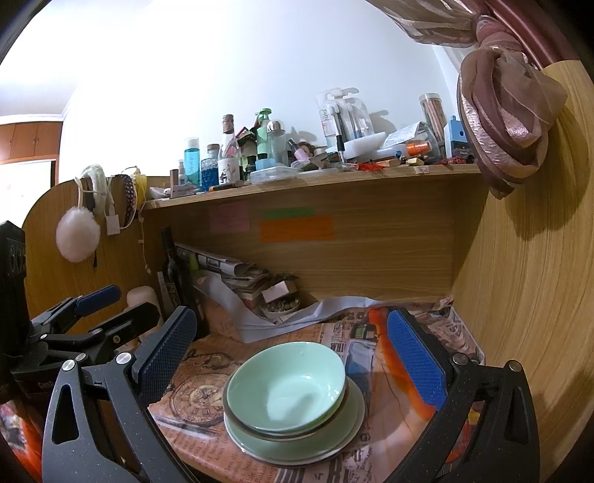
* **camera range to pixel column 356, row 80:** 18.8 in
* **pixel column 127, row 99 distance from lens:** 29.8 in
* **Distance (pixel column 356, row 80, pixel column 158, row 211):** 25.9 in
* **estimated 3D distance, pixel column 308, row 339 to pixel column 466, row 315:** 14.3 in
* **depth reading for pixel column 308, row 339:** 19.3 in
* **depth at pixel column 195, row 140:** 21.4 in
* **farther one between pixel column 158, row 211 and pixel column 466, row 315:** pixel column 158, row 211
